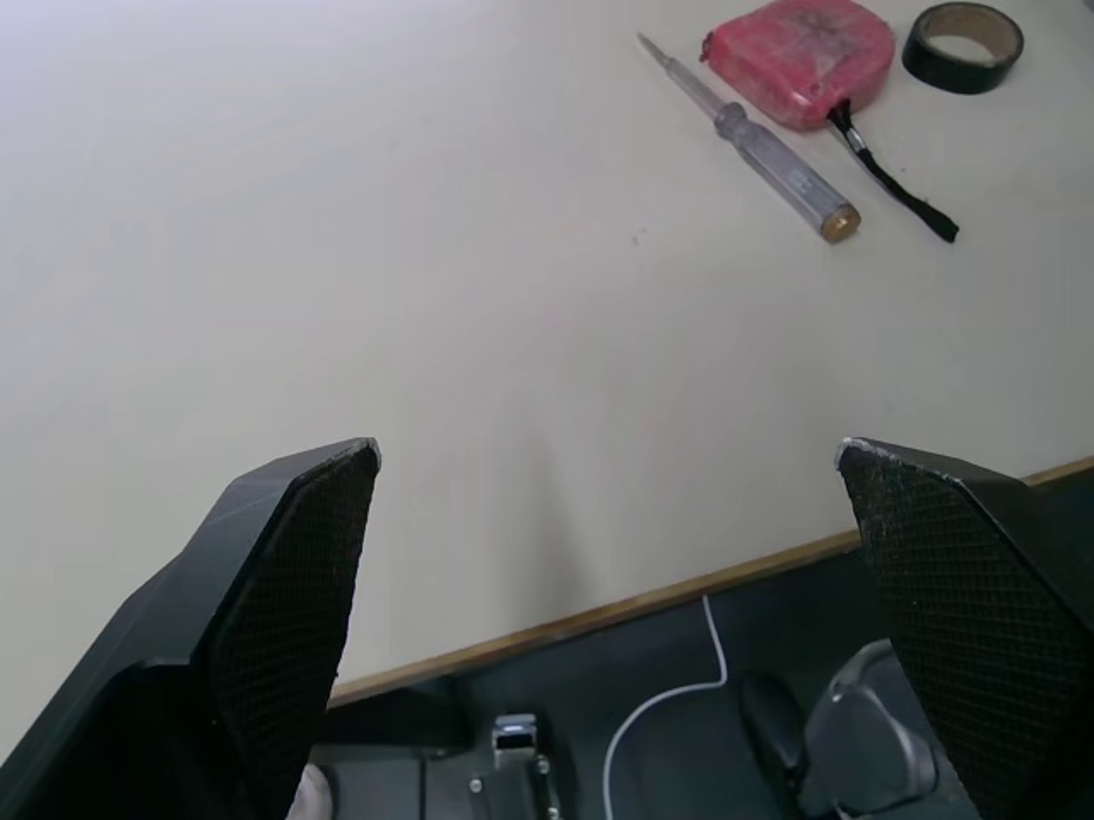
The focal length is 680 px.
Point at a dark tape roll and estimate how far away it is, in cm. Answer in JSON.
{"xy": [994, 35], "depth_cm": 27.0}
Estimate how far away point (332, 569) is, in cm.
8.3
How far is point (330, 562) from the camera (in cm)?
8.2
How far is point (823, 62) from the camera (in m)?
0.253
